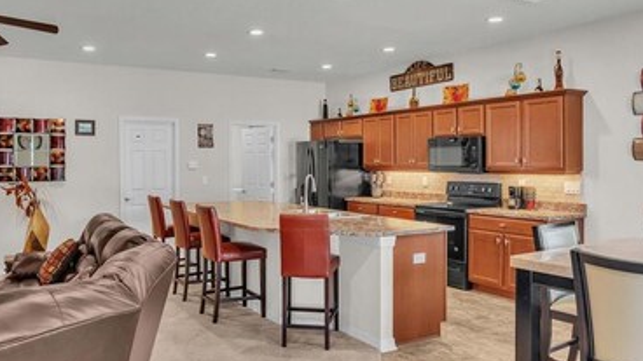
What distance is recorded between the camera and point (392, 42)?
5933 millimetres

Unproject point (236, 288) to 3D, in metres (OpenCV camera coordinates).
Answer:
(-0.77, 0.97, 4.77)

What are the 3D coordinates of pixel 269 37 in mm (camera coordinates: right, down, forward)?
(-545, -1467, 5508)

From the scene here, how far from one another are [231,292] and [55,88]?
3.53 m

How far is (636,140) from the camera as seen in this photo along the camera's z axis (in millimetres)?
5017

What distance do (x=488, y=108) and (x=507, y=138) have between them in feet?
1.29

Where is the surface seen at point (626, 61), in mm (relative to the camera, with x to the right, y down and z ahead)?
(2633, -1039, 5079)

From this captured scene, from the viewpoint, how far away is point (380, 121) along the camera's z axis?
7330 mm

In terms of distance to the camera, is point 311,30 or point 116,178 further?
point 116,178

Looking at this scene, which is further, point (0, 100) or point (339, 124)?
point (339, 124)

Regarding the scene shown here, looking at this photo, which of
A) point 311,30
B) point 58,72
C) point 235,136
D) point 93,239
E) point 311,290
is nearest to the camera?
point 93,239

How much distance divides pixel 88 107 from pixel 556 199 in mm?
5485

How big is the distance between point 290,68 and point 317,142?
1108mm

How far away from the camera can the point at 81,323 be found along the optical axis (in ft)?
5.05

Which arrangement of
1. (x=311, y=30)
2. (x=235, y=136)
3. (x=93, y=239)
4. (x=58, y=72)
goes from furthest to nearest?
(x=235, y=136)
(x=58, y=72)
(x=311, y=30)
(x=93, y=239)

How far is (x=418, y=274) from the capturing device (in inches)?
161

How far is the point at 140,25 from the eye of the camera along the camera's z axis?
4.83 metres

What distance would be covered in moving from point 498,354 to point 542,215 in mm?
1864

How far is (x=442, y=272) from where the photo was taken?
4.24 metres

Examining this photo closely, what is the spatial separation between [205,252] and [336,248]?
42.4 inches

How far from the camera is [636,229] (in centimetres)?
508

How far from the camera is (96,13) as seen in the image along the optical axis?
4407mm
